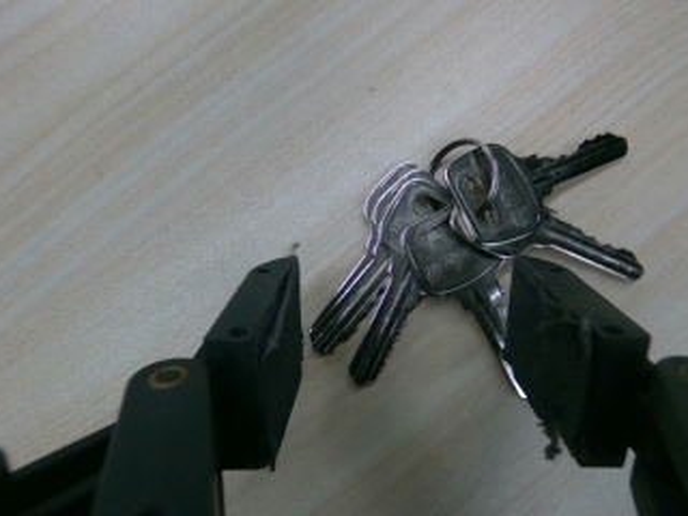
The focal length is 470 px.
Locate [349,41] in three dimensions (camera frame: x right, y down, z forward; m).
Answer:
(0.002, -0.059, 0.126)

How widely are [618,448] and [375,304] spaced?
6.2 cm

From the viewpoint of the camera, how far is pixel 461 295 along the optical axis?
0.377ft

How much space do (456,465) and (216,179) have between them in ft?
0.31

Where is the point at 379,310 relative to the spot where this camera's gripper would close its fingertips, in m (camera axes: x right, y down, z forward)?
(-0.007, 0.006, 0.004)

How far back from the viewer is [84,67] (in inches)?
5.18

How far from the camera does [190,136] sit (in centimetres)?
12.7

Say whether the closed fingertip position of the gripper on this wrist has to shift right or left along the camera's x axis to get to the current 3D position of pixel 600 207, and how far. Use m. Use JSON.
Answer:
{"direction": "right", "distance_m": 0.050}

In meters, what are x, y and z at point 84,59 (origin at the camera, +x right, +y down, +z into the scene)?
(-0.071, -0.055, 0.132)

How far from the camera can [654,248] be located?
0.11 metres

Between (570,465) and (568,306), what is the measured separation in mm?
60

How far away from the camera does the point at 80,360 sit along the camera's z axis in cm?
12.3

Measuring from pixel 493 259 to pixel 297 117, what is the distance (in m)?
0.06

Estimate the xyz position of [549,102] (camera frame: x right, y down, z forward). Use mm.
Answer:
(54, -41, 120)

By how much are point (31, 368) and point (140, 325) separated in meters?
0.03

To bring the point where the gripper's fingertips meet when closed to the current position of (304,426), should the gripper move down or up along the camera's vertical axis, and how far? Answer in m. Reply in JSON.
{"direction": "down", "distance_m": 0.034}

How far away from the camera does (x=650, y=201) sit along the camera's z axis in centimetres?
11.5

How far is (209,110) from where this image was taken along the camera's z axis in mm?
127

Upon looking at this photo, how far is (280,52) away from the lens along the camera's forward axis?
12.7 cm

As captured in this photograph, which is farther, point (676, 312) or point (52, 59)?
point (52, 59)

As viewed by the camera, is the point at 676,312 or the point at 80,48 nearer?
the point at 676,312

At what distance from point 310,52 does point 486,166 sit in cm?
5.7

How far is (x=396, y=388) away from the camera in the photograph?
4.56 inches

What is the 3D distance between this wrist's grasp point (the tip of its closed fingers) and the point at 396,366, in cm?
2.0
